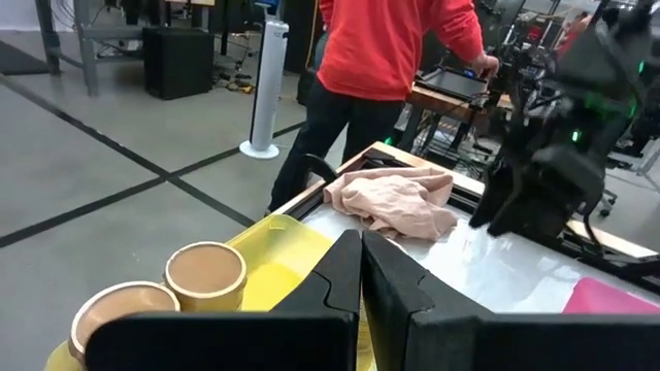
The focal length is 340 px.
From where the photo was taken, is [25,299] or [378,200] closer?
[378,200]

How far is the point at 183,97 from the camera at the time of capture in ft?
10.436

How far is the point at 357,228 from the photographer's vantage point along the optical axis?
529 millimetres

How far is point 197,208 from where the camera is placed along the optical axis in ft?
5.929

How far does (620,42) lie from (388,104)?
101.1 centimetres

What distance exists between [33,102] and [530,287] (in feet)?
10.748

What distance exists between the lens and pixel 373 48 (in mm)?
1173

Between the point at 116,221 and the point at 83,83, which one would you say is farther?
the point at 83,83

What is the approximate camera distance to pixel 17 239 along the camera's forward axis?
1.395 meters

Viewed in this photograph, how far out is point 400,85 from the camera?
123.9 cm

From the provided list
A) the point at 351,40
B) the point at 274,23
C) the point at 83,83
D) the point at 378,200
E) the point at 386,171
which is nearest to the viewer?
the point at 378,200

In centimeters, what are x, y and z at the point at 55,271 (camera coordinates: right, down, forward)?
(-109.1, 32.8, 130.1)

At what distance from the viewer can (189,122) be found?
2730mm

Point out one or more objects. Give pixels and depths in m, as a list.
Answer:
- pink cloth (397, 201): 0.528 m

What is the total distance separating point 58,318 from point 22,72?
280.1 cm

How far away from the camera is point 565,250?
59.3 centimetres

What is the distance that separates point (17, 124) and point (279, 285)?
2710 millimetres

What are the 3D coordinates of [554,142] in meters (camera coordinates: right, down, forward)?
(0.233, -0.048, 0.347)
